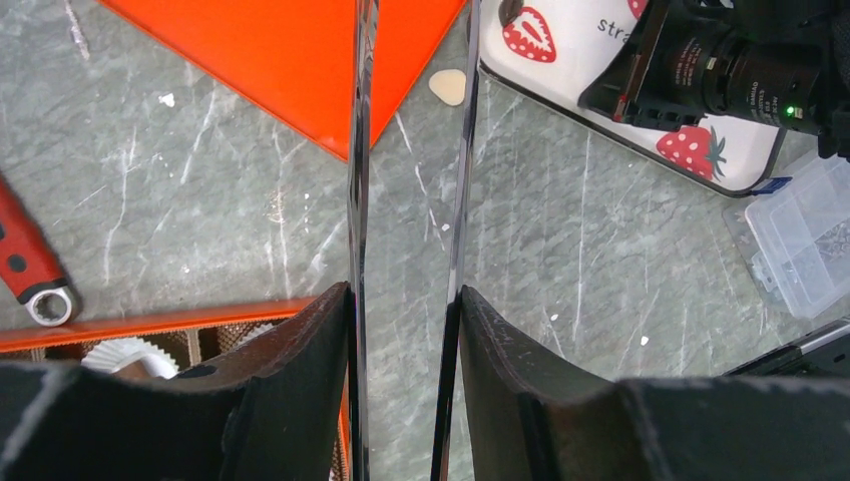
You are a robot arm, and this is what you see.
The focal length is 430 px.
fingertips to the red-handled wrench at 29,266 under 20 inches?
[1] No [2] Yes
2
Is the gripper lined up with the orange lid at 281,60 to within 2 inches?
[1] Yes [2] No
2
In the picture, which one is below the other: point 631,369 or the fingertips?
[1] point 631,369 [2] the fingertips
1
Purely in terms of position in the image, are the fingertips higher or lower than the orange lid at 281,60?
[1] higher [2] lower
2
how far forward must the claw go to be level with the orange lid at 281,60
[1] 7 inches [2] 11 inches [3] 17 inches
2
